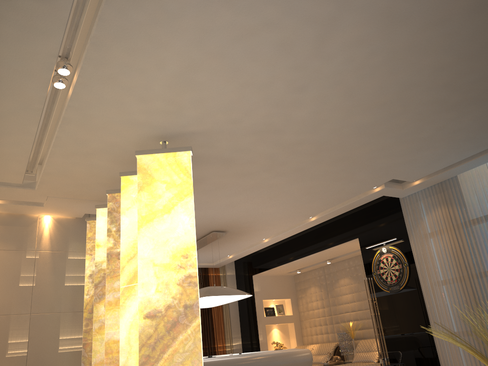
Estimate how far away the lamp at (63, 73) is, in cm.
285.2
